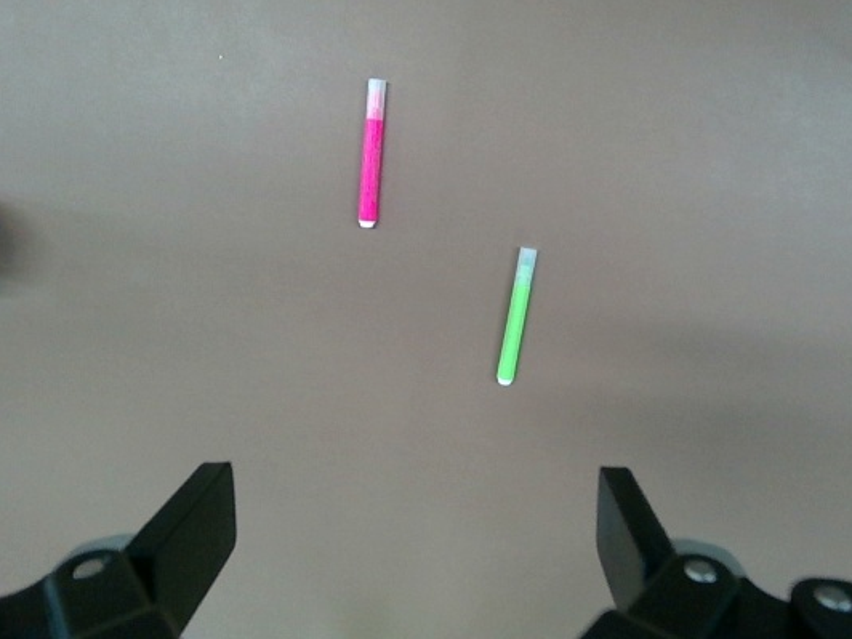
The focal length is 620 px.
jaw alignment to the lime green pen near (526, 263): right: 73 millimeters, up: 6 millimeters
